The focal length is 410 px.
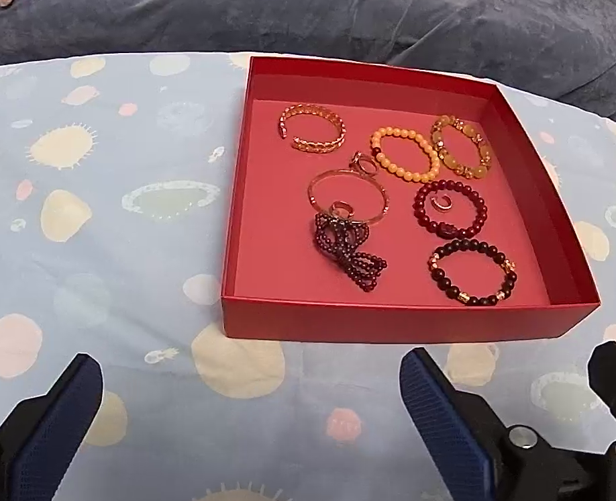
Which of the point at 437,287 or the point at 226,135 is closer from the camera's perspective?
the point at 437,287

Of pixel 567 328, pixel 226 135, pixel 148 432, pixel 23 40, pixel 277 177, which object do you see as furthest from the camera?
pixel 23 40

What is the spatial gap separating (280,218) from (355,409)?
5.55 inches

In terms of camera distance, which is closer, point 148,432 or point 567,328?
point 148,432

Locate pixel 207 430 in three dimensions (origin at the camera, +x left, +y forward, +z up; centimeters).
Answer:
(5.2, 20.5, -9.9)

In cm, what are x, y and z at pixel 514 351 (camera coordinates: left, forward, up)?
(-14.3, 25.2, -6.8)

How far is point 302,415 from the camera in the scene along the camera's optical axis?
0.712 feet

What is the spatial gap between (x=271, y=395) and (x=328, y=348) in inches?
1.76

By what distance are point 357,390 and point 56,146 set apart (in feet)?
1.052

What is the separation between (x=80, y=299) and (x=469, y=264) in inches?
10.67

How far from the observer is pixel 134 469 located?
186 millimetres

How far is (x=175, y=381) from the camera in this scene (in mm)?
218

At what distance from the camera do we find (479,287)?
0.278 m

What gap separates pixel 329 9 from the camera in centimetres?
73.4

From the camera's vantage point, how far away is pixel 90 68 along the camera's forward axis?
0.391m

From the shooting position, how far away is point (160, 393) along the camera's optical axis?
212mm

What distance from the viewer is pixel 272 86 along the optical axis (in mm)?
358
